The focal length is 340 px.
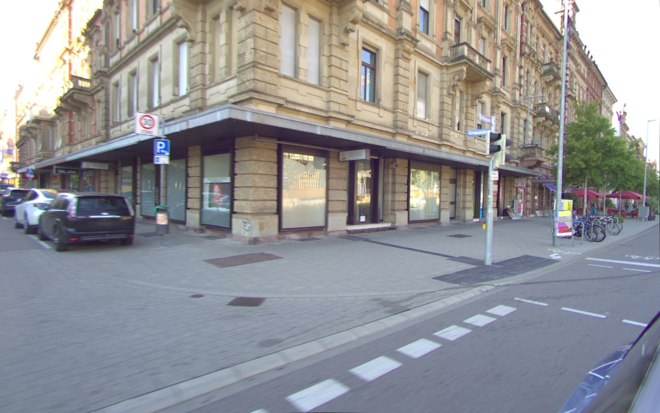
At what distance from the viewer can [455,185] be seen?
2016cm

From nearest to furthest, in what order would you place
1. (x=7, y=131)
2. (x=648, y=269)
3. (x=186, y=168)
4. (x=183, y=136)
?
(x=648, y=269)
(x=183, y=136)
(x=186, y=168)
(x=7, y=131)

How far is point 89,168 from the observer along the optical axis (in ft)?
73.2

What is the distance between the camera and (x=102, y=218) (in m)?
8.78

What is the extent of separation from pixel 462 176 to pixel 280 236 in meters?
13.5

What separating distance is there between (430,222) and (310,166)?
8.20 meters

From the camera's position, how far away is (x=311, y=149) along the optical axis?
1155 cm

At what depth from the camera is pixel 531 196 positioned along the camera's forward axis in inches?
1110

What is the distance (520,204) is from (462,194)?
26.8 feet

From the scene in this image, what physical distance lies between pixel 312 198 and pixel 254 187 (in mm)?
2467

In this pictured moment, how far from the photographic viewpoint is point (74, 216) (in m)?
8.44

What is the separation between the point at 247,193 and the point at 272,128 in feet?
7.16

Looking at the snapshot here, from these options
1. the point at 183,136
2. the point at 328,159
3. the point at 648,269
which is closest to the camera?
the point at 648,269

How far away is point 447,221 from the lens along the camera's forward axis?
18235mm

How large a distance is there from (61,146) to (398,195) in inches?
1139

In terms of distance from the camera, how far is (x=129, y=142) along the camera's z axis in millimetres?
12337

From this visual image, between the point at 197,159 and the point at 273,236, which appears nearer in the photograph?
the point at 273,236

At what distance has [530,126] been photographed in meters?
27.6

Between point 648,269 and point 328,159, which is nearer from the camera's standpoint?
point 648,269

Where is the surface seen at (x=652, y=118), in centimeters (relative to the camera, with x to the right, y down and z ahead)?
(2845, -704, 2969)

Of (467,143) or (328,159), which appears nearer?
(328,159)

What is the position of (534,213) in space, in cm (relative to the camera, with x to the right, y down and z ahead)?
(1805, 87, 2951)

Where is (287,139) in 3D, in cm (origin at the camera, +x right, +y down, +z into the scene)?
(-118, -189, 1071)
